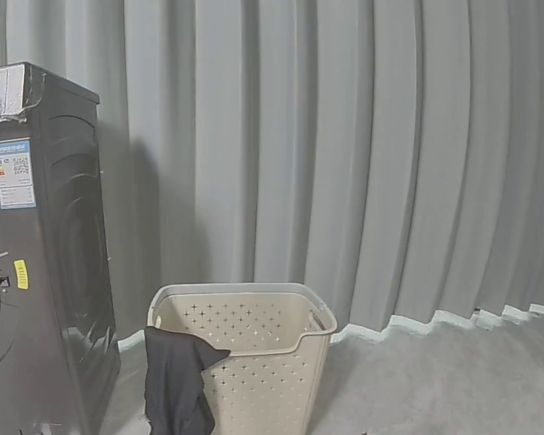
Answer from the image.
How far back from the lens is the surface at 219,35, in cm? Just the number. 100
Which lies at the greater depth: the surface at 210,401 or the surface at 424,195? surface at 424,195
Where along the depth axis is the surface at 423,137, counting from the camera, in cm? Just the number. 123
